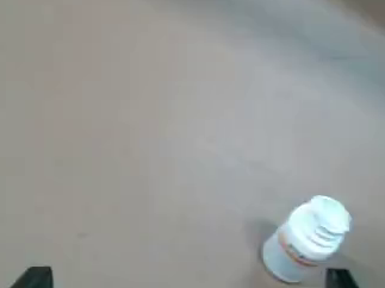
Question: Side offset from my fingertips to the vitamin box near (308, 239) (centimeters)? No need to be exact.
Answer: 6 cm right

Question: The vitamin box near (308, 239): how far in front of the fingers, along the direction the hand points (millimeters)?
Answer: 111 mm

